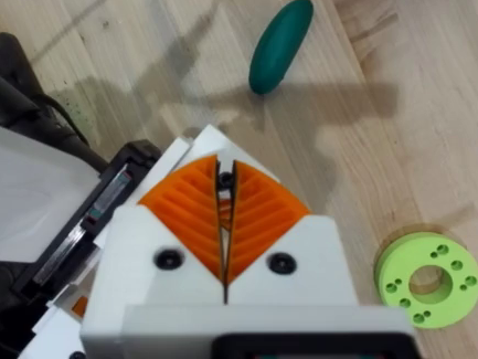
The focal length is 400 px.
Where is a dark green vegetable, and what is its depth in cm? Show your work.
Pixel: (280, 44)
Edge pixels: (262, 35), (296, 53)
Size in pixels = √((296 - 262)² + (53 - 35)²) = 38 px
True size ≈ 3.3 cm
Depth = focal length × true size / size in pixels = 400 × 3.3 / 38 = 34.7 cm
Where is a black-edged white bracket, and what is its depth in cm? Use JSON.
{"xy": [95, 224], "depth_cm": 21.4}
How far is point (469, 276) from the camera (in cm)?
36.1
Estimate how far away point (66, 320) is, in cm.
22.7
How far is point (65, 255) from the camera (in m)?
0.216
